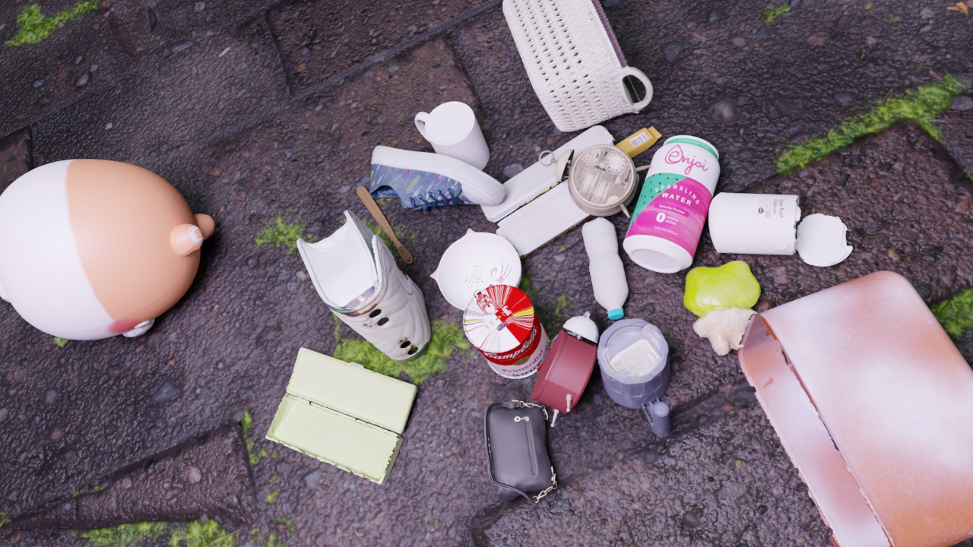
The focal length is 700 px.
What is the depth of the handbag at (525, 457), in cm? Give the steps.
Edge pixels: (515, 400), (526, 498)
Physical span ≈ 12.0 cm
Apparent span = √((526 - 515)² + (498 - 400)²) = 99 px
Depth = focal length × physical span / apparent span = 700 × 12.0 / 99 = 84.8 cm
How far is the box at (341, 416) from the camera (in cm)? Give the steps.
Edge pixels: (284, 393), (403, 439)
Physical span ≈ 16.9 cm
Apparent span = √((403 - 284)² + (439 - 393)²) = 128 px
Depth = focal length × physical span / apparent span = 700 × 16.9 / 128 = 92.4 cm
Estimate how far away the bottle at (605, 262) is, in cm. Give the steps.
Edge pixels: (596, 218), (616, 319)
Physical span ≈ 13.5 cm
Apparent span = √((616 - 596)² + (319 - 218)²) = 103 px
Depth = focal length × physical span / apparent span = 700 × 13.5 / 103 = 91.7 cm
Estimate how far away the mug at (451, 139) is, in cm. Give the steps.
Edge pixels: (452, 101), (481, 170)
Physical span ≈ 11.0 cm
Apparent span = √((481 - 452)² + (170 - 101)²) = 75 px
Depth = focal length × physical span / apparent span = 700 × 11.0 / 75 = 102.7 cm
